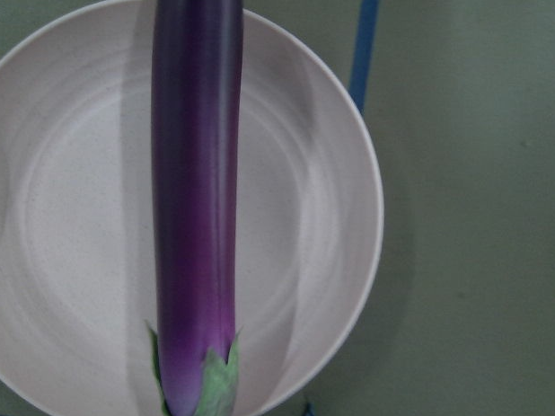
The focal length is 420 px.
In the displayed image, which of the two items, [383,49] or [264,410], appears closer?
[264,410]

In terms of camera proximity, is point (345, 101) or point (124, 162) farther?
point (124, 162)

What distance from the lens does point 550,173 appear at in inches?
9.12

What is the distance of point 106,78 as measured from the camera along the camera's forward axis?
23.0 cm

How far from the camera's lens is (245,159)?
0.761 ft

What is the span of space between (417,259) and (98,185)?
0.597 ft

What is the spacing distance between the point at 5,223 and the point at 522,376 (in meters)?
0.29

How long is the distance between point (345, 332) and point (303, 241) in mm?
53

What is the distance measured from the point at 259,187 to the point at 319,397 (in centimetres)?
12.0

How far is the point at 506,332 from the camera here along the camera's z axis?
230 millimetres

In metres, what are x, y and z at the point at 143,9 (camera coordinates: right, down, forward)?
(-0.070, -0.103, 0.218)

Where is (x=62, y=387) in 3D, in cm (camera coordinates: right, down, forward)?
(-11.0, 9.2, 21.3)

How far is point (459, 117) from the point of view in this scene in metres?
0.23

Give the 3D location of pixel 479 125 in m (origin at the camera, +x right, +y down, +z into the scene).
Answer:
(0.112, -0.046, 0.232)

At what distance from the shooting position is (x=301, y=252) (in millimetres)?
229

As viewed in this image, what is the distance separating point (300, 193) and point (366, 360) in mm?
99

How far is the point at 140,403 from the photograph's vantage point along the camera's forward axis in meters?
0.22

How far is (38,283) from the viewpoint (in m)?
0.23

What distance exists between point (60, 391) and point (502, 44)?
30.2cm

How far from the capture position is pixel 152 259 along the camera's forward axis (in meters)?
0.23
